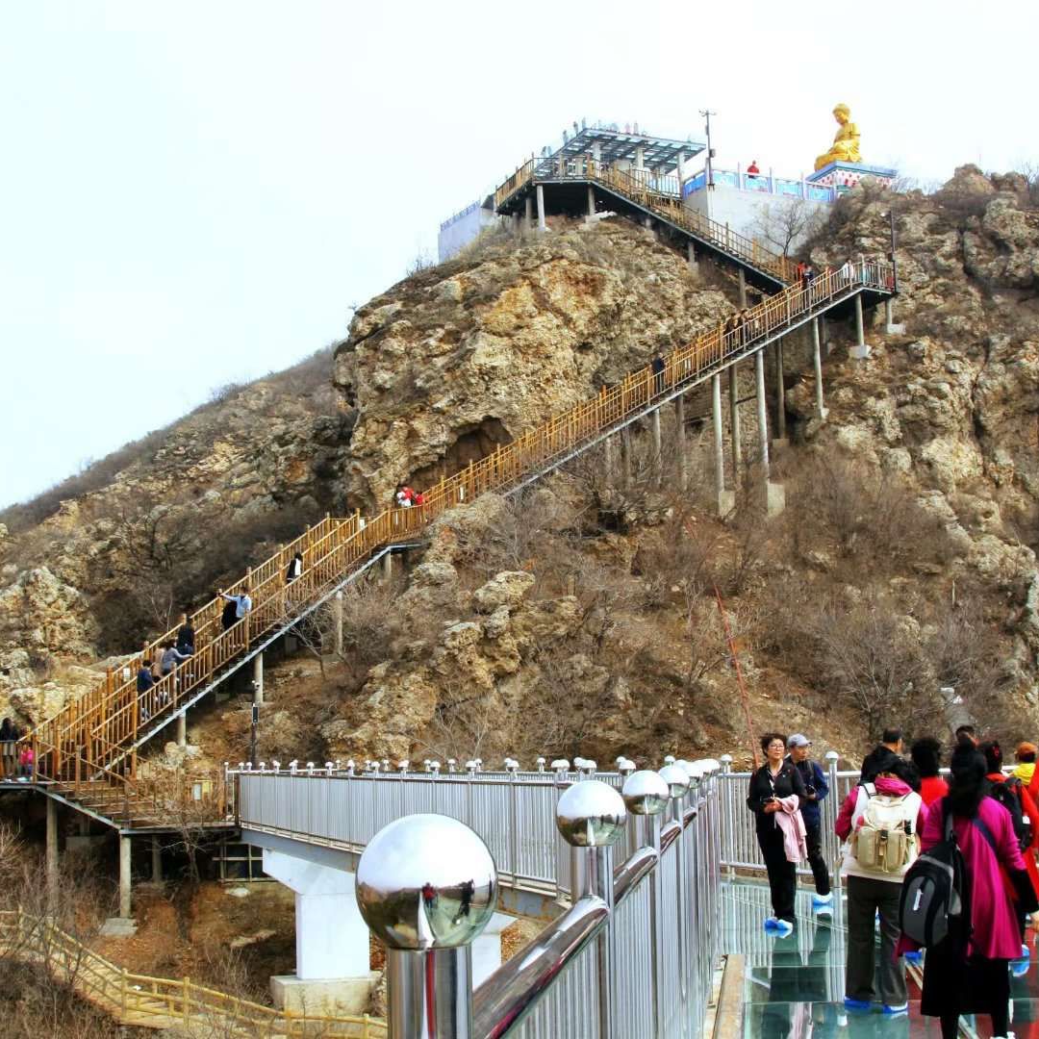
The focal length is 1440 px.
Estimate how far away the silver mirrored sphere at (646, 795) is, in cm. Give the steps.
Edges: (621, 792), (670, 792)
Real size ≈ 21.1 cm
Size in pixels = 670 - 621 = 49 px
Distance = focal length * real size / size in pixels = 1440 * 21.1 / 49 = 620.1 cm
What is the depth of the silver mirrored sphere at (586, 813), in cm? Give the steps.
Edges: (554, 813), (627, 813)
Real size ≈ 22.6 cm
Size in pixels = 627 - 554 = 73 px
Distance = focal length * real size / size in pixels = 1440 * 22.6 / 73 = 445.8 cm
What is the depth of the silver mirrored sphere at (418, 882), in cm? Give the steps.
Edges: (354, 882), (498, 882)
Real size ≈ 23.1 cm
Size in pixels = 498 - 354 = 144 px
Distance = focal length * real size / size in pixels = 1440 * 23.1 / 144 = 231.0 cm
